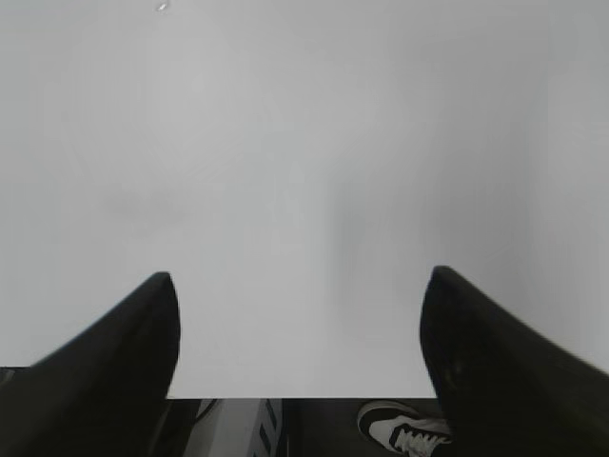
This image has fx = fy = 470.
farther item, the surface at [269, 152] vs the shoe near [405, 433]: The shoe near [405, 433].
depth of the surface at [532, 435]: 71 mm.
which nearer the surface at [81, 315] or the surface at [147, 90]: The surface at [147, 90].
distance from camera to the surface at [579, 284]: 306 mm.
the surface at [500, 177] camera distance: 286 mm.
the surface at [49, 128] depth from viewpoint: 278 mm.
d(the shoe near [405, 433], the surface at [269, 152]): 607 mm.
